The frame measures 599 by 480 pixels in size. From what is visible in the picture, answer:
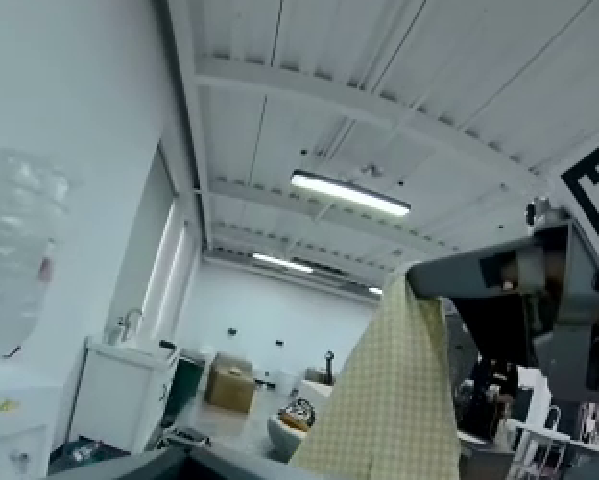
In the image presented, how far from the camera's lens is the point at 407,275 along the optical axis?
0.252 meters

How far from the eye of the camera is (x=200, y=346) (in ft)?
15.249

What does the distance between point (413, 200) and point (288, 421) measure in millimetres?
2672

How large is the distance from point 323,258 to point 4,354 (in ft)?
16.168

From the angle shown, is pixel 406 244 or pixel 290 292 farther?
pixel 290 292

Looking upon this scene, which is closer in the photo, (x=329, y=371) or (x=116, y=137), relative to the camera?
(x=116, y=137)

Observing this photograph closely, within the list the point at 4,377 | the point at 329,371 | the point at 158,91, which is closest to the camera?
the point at 4,377

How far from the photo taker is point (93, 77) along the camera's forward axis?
97.0 centimetres

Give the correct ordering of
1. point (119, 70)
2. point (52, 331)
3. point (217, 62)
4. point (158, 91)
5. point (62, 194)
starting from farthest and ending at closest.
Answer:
point (217, 62)
point (158, 91)
point (119, 70)
point (52, 331)
point (62, 194)

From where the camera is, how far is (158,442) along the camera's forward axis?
60.11 inches

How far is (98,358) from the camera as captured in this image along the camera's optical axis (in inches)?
48.93

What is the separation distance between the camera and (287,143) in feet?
9.594

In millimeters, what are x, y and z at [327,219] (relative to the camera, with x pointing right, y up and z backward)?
(360, 262, -4008)

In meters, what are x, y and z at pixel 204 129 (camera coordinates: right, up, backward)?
(-0.864, 1.124, -2.781)

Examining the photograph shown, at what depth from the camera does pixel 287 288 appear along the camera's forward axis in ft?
17.629

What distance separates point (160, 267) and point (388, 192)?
2771 mm

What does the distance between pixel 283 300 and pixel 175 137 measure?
3.615 meters

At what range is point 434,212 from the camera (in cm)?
362.3

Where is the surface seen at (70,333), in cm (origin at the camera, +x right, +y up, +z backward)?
(-108.1, -42.3, -104.2)

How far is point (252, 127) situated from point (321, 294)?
3568 millimetres

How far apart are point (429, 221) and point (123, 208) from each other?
11.529 feet

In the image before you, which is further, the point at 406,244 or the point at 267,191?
the point at 406,244

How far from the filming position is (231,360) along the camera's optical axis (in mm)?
3993
